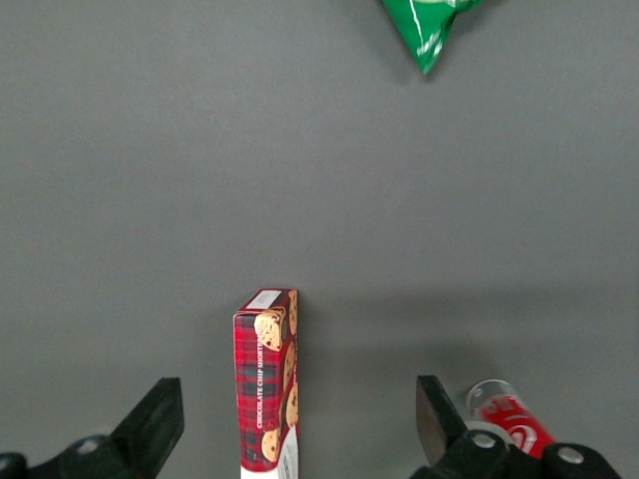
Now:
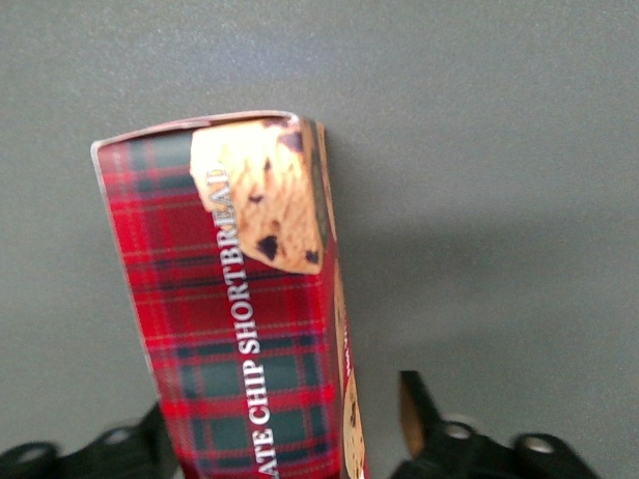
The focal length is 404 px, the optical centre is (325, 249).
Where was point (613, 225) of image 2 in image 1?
[405, 340]
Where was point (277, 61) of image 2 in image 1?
[283, 264]
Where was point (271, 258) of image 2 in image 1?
[268, 346]
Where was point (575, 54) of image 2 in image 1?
[391, 277]
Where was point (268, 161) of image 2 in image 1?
[271, 325]
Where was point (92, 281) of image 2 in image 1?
[200, 331]
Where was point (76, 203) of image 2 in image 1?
[201, 302]
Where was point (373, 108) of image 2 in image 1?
[316, 285]
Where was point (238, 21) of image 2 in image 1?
[271, 249]
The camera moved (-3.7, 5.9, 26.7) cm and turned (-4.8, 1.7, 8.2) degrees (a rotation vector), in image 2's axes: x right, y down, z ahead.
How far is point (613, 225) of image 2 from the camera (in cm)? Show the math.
In image 1: (405, 340)
Lens distortion: small
Without the rotation = (405, 340) rotated by (4.8, -1.7, -8.2) degrees = (401, 294)
Disparity in x = 401 - 613 = -212 px
Pixels from centre = 401 - 325 = 76 px
Depth = (focal length * move right - pixels from centre * move ahead) / disparity = (404 * (-3.7) - 76 * 26.7) / (-212) = (-1494.8 - 2029.2) / (-212) = -3524 / (-212) = 16.6 cm
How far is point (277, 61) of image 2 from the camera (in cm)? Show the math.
In image 1: (283, 264)
Lens distortion: small
Without the rotation = (283, 264) rotated by (4.8, -1.7, -8.2) degrees = (271, 237)
Disparity in y = 237 - 61 = 176 px
Pixels from centre = 237 - 249 = -12 px
Depth = (focal length * move down - pixels from centre * move ahead) / disparity = (404 * 5.9 - (-12) * 26.7) / 176 = (2383.6 - (-320.4)) / 176 = 2704 / 176 = 15.4 cm
